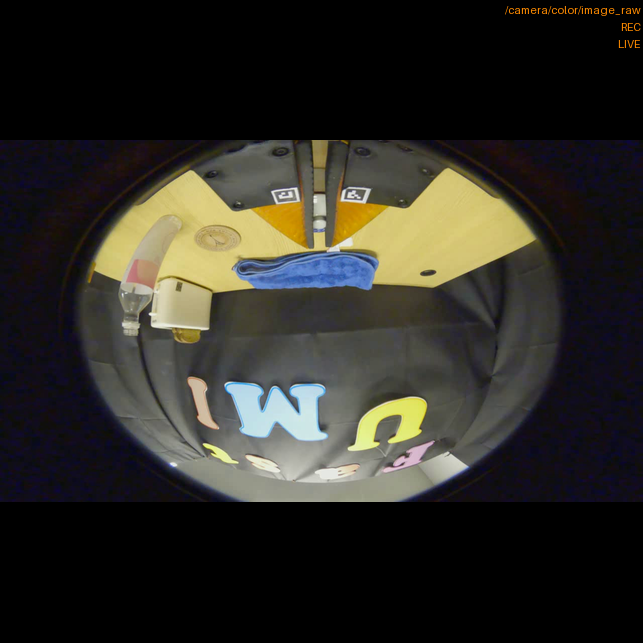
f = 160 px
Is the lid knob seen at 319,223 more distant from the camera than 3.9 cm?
Yep
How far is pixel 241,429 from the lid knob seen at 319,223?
Approximately 81.0 cm
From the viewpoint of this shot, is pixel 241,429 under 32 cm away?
Nope
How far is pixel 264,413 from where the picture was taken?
Approximately 48.9 cm
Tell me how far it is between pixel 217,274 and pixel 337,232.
Approximately 43.3 cm
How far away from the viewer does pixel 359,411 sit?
Approximately 50.5 cm
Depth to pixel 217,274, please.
Approximately 39.2 cm
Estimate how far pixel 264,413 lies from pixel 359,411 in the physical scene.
Approximately 36.5 cm
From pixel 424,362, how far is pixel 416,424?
Approximately 35.9 cm
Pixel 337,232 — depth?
Approximately 11.0 cm
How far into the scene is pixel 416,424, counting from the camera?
Approximately 47.8 cm
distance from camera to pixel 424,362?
Approximately 51.0 cm
